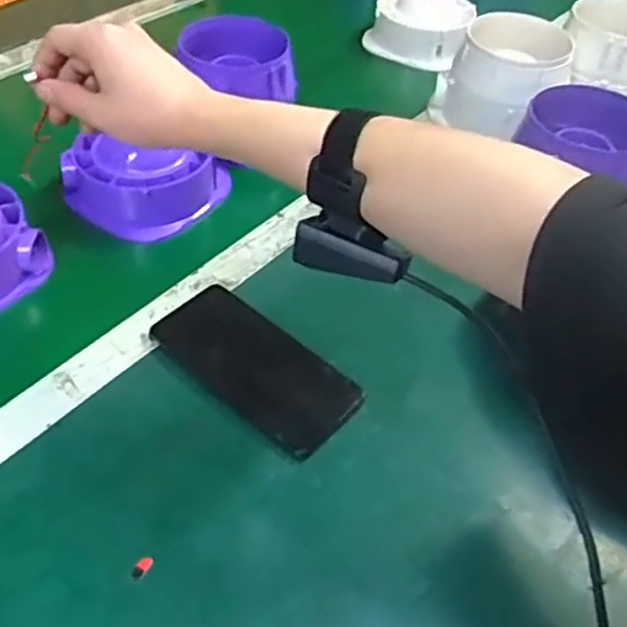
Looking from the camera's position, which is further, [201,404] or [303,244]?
[201,404]

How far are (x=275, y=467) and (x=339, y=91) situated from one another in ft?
2.159

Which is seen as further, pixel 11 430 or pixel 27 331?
pixel 27 331

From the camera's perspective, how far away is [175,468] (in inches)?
17.98

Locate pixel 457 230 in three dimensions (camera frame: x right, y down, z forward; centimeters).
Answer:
(7.3, -4.2, 35.6)

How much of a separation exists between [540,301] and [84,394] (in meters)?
0.321

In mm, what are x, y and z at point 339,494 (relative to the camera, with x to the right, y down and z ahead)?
(17, 119, 461)

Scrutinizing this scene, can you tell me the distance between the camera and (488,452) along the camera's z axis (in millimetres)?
479

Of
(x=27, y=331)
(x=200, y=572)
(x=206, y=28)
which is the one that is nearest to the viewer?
(x=200, y=572)

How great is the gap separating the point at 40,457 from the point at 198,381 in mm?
117

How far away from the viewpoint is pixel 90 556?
1.387 feet

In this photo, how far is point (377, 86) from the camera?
937 millimetres

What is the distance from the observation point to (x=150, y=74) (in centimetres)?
41.2

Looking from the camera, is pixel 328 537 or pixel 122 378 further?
pixel 122 378

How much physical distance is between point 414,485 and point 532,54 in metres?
0.523

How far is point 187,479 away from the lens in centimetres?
45.2

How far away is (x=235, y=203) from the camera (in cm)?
69.2

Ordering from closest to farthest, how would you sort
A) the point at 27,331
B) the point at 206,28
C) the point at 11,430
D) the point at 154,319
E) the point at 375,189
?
the point at 375,189, the point at 11,430, the point at 154,319, the point at 27,331, the point at 206,28

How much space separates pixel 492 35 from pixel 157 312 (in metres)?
0.504

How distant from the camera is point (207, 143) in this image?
16.52 inches

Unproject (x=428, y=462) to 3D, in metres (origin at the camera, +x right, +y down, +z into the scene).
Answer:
(0.077, 0.101, 0.475)

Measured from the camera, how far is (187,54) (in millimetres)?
671

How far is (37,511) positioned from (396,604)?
0.745 ft
